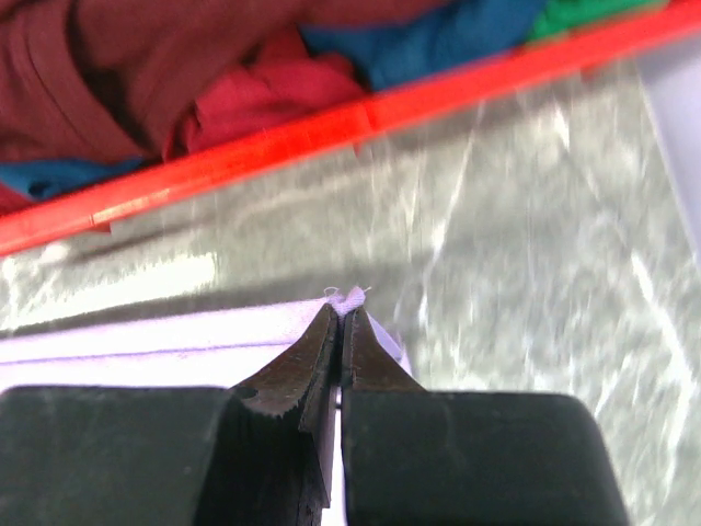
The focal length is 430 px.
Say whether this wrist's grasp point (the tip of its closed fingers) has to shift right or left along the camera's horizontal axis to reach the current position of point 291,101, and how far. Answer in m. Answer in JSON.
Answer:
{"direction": "left", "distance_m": 0.023}

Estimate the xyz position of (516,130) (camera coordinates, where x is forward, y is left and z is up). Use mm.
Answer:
(264, -97, 80)

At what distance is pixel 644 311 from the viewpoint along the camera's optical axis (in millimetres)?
273

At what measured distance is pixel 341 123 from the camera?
0.584ft

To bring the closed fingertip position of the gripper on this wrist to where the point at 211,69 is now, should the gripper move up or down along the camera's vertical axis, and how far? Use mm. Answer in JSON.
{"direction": "up", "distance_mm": 98}

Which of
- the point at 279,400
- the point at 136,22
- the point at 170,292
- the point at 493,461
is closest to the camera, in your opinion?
the point at 493,461

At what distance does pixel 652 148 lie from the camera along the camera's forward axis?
27.1 centimetres

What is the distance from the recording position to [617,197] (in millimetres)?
270

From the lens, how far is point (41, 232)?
170 mm

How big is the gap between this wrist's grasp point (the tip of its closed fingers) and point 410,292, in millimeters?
118

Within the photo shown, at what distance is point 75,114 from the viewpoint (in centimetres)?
17.6

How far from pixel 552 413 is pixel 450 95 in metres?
0.171

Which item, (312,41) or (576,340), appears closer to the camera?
(312,41)

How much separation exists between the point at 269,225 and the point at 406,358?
11.5cm

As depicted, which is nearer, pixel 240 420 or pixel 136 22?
pixel 240 420

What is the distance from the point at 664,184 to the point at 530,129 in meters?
0.095

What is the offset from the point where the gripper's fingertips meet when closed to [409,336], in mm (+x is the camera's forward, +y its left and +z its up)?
(113, -36, -28)

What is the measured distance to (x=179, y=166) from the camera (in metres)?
0.173

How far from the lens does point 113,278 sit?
0.813ft

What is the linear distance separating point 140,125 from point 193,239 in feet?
0.249

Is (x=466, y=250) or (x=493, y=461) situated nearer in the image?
(x=493, y=461)

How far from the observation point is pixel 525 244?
266 millimetres

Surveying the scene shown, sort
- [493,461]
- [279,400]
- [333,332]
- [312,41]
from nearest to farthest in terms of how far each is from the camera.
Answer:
1. [493,461]
2. [279,400]
3. [333,332]
4. [312,41]

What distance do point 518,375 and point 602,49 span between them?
0.601 ft

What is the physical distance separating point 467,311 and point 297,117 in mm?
154

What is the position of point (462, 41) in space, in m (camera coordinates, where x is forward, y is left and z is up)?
(0.194, -0.047, 0.100)

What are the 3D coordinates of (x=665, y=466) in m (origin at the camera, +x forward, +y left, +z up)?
(0.278, -0.200, -0.134)
